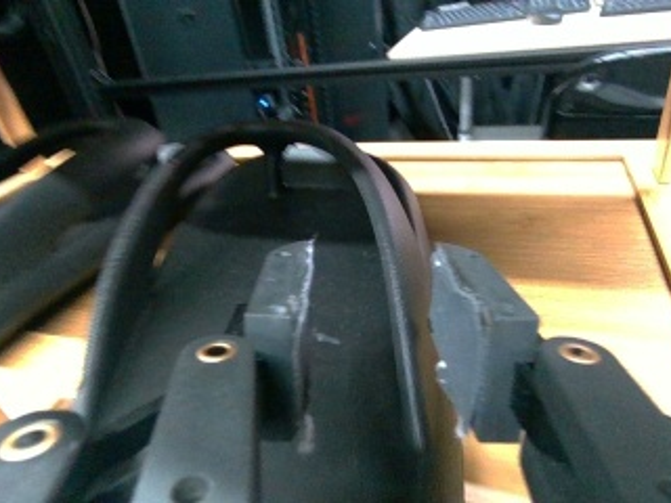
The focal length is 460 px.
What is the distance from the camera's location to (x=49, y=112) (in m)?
1.234

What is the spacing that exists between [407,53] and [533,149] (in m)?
0.880

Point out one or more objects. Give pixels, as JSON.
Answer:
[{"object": "strap", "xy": [384, 239]}]

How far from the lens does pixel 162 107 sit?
132.7 cm

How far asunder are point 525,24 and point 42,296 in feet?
4.129

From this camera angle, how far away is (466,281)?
0.088 metres

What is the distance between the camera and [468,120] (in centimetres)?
148.5

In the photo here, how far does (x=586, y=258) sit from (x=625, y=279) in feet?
0.058

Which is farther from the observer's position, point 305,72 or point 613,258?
point 305,72

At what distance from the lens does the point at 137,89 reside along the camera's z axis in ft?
3.901

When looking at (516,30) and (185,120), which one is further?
(185,120)

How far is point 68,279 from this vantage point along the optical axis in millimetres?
197

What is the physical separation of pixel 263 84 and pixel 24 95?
670 mm

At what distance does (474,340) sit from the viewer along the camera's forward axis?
0.259ft

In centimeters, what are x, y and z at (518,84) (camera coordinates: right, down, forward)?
(69.8, -63.5, 173.3)

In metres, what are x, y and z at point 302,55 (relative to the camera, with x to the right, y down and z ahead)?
(-0.128, -0.773, 1.790)

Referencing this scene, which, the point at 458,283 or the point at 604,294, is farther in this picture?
the point at 604,294

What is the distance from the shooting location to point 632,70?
835mm
